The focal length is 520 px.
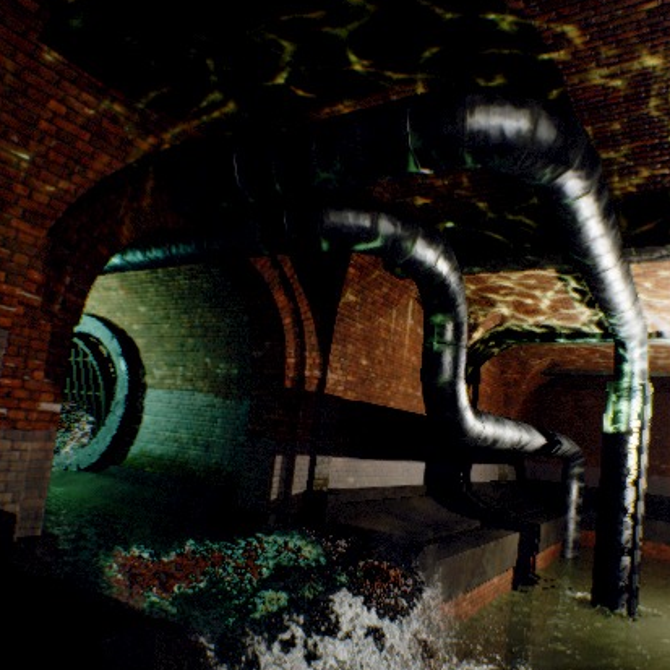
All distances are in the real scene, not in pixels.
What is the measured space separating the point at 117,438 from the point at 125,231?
250 inches

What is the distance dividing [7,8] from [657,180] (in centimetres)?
576

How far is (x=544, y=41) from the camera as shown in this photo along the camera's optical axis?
3979mm

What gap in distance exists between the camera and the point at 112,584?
5.16 meters

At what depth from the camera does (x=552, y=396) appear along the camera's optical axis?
20.2 meters

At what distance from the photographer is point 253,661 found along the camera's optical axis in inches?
161

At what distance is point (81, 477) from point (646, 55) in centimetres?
1165

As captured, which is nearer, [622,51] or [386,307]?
[622,51]

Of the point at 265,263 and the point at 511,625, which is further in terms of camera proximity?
the point at 511,625

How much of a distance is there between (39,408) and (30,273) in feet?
4.15

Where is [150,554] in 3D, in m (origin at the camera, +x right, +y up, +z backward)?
(-2.45, -2.97, -6.96)

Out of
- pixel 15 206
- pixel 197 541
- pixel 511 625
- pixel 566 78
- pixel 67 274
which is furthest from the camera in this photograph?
pixel 511 625

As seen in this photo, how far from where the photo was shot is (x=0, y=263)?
4.80 meters

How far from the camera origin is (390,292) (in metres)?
8.83

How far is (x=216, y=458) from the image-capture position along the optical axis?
31.3 ft

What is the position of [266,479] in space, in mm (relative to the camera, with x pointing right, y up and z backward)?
(-1005, -2235, -7843)

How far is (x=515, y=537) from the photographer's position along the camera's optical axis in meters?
10.1

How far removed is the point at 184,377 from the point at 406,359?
4.52m

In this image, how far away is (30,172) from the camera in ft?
15.8

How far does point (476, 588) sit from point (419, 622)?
224 centimetres

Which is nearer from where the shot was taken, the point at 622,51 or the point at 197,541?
the point at 622,51

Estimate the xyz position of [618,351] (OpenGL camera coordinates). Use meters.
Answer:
(5.88, -0.36, -10.19)

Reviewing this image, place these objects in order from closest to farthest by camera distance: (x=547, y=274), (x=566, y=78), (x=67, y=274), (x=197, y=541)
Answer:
(x=566, y=78) < (x=67, y=274) < (x=197, y=541) < (x=547, y=274)
